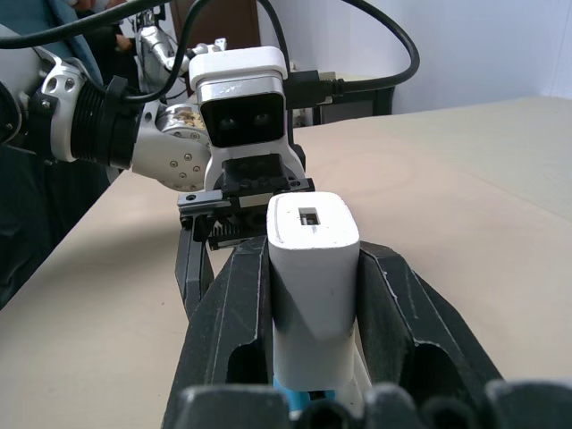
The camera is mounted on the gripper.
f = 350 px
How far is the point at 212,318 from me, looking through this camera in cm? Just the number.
6.3
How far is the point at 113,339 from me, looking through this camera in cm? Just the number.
19.9
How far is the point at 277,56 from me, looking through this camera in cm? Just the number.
16.3
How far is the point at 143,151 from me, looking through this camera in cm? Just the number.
24.9
